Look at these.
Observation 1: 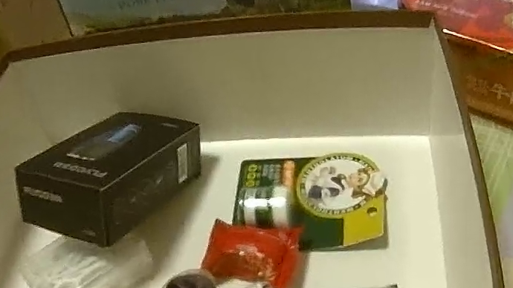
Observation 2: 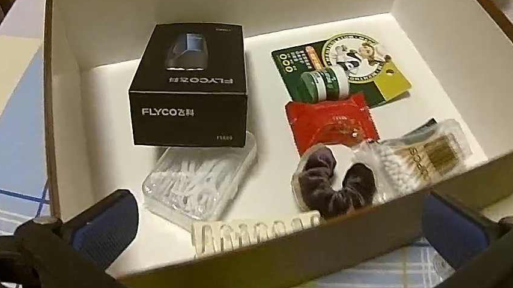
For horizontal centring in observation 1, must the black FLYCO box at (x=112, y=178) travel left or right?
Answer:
right
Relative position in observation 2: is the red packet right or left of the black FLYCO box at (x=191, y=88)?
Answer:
right
